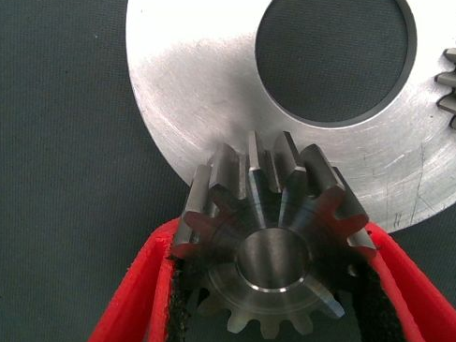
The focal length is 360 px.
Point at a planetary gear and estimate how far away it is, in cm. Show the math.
Pixel: (272, 239)
Endpoints: (187, 198), (359, 278)
Apparent size = √((359 − 187)² + (278 − 198)²) = 190 px
True size ≈ 4.0 cm
Distance from the camera = focal length × true size / apparent size = 360 × 4.0 / 190 = 7.6 cm
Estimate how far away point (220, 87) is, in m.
0.120
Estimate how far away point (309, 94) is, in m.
0.125
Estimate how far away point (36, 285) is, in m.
0.155
